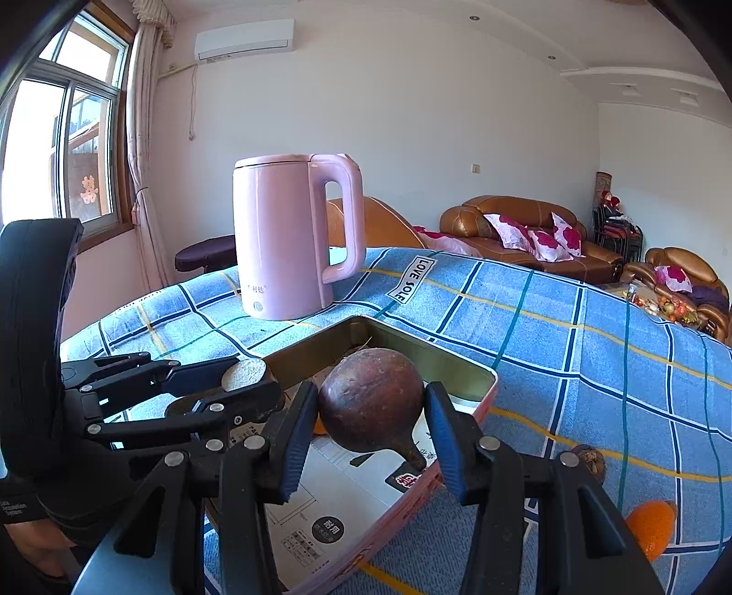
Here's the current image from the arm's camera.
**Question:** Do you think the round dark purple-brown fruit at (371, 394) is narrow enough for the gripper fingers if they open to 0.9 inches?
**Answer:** No

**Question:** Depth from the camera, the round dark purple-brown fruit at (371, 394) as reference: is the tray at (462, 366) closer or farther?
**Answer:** Farther

